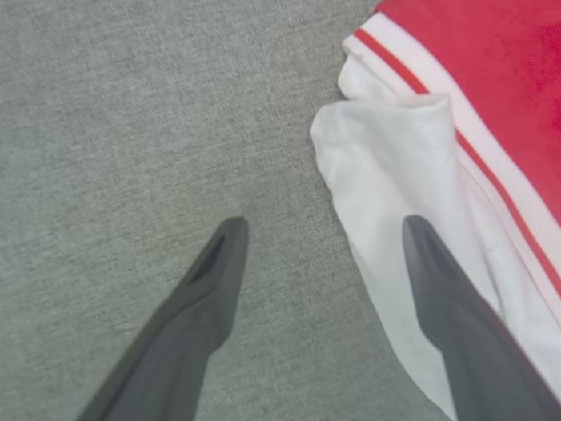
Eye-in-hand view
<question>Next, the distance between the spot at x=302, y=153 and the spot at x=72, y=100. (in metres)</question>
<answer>around 0.081 m</answer>
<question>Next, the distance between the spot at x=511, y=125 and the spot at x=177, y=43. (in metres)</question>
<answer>around 0.123 m</answer>
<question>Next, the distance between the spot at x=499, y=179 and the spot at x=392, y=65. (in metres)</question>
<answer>around 0.055 m</answer>
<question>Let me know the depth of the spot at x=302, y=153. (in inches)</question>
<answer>around 5.4 in</answer>
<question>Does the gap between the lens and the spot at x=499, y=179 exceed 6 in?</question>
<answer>no</answer>
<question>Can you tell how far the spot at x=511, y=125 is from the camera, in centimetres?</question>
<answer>around 12.7 cm</answer>
